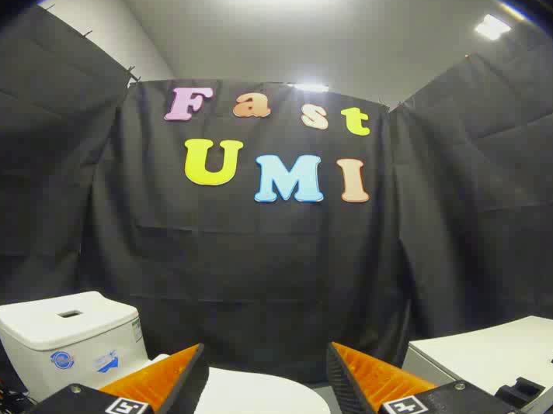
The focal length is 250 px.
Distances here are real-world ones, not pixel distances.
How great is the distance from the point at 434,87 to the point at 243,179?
54.92 inches

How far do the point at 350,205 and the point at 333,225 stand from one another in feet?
0.56

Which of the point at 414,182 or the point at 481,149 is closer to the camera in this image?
the point at 481,149

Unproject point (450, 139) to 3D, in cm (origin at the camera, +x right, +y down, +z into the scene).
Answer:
(91.8, -45.6, 108.8)

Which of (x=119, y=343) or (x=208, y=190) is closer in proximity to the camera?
(x=119, y=343)

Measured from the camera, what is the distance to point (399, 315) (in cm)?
110.0

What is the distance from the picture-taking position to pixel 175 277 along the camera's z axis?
1.11 metres

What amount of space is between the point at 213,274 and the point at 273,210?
1.547 feet

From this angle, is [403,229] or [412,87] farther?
[412,87]

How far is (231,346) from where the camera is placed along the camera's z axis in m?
1.05

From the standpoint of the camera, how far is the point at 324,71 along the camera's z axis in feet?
7.84

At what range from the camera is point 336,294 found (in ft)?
4.00

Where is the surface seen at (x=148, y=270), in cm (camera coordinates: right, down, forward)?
(-62.5, 33.4, 109.1)

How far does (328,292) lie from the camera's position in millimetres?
1217

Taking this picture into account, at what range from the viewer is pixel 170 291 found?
1.08 metres

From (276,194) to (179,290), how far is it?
0.74 meters

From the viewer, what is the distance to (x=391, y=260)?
126.2 cm
